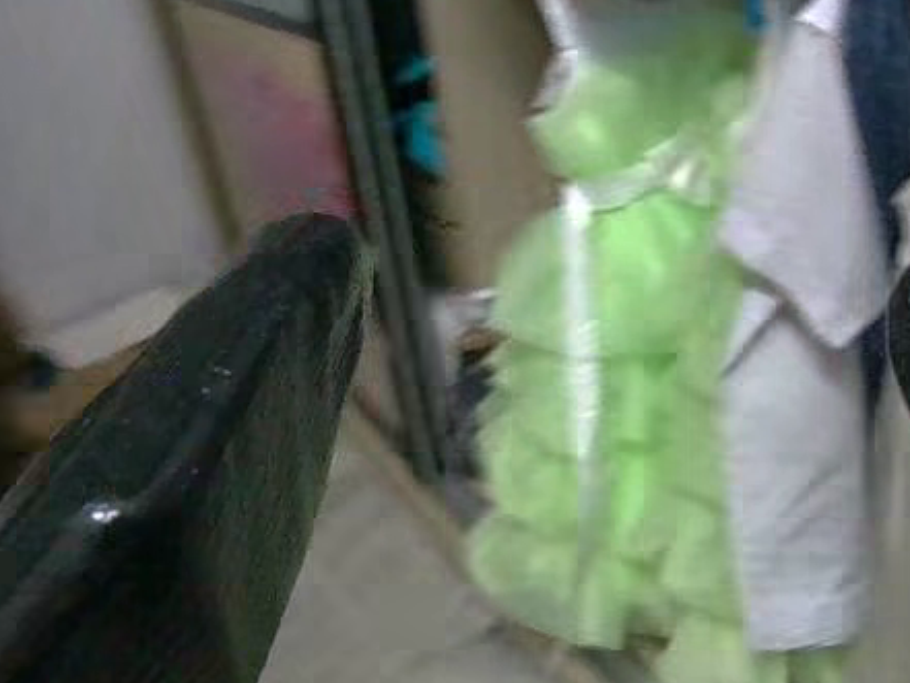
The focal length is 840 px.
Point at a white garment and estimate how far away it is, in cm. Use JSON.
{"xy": [799, 215], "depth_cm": 49.7}
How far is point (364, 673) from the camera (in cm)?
91.0
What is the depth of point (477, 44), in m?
0.877
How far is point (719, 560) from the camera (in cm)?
60.6
